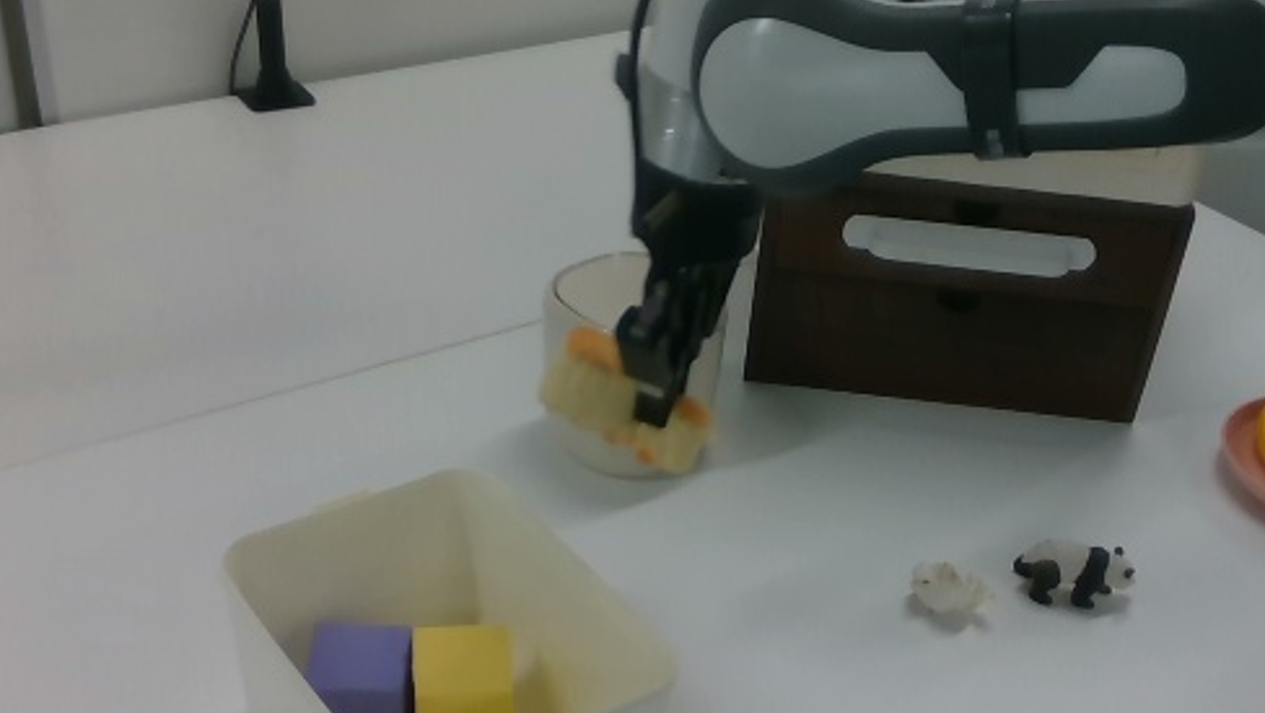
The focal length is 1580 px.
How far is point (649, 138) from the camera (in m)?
0.839
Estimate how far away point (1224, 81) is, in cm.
61.1
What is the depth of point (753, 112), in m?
0.688
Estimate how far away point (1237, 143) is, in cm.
63.8
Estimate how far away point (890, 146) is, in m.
0.679
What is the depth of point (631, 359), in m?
0.904
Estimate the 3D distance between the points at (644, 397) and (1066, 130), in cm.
37.3
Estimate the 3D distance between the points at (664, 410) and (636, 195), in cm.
14.4
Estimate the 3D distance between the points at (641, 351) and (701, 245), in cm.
7.2
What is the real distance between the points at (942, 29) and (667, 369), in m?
0.321
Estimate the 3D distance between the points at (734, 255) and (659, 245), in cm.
4.2
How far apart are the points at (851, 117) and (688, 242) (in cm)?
20.6
